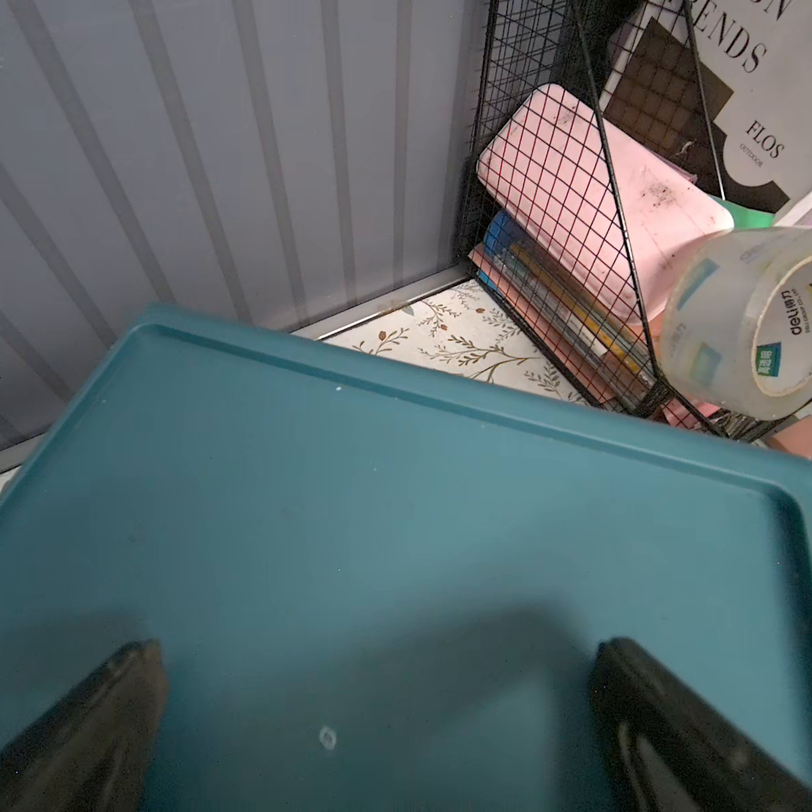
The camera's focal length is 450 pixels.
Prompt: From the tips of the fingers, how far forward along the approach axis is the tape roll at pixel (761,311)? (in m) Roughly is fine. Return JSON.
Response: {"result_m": 0.19}

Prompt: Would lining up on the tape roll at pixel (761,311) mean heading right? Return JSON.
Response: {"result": true}

